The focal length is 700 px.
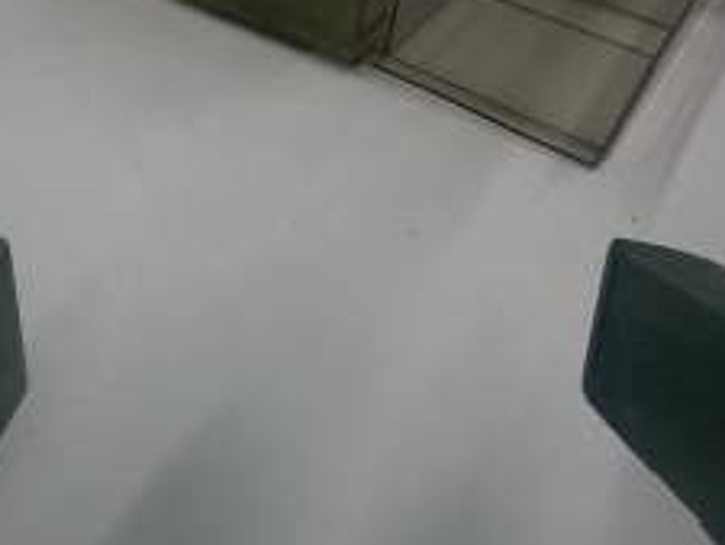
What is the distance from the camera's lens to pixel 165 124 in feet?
0.599

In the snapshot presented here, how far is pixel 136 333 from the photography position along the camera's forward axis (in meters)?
0.138

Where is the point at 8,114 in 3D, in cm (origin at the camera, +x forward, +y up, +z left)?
(17.9, 4.3, 9.6)

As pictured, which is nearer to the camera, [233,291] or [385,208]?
[233,291]

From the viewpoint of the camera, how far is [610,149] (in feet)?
0.639

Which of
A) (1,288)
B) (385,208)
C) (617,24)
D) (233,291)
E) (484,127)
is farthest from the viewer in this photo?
(617,24)

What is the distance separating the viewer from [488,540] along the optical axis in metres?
0.120

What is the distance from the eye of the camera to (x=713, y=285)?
0.262 ft

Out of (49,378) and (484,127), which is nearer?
(49,378)

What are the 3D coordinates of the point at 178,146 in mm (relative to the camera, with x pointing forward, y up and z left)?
(177, 33, 48)

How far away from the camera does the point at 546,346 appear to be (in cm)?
14.9

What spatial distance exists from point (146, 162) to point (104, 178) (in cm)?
1.2

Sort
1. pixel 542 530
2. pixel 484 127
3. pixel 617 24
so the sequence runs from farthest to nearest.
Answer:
1. pixel 617 24
2. pixel 484 127
3. pixel 542 530

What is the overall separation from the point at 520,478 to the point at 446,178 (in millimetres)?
79

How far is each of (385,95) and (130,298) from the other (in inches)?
3.81

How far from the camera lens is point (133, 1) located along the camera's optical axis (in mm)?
223

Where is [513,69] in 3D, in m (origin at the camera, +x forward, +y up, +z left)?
(0.215, 0.059, -0.043)

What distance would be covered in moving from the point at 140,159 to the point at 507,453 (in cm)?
11.1

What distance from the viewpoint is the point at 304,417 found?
0.131 meters

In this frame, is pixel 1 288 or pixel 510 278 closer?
pixel 1 288

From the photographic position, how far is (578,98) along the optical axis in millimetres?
208

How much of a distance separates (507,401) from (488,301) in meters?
0.025

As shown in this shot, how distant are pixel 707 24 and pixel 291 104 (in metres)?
0.142
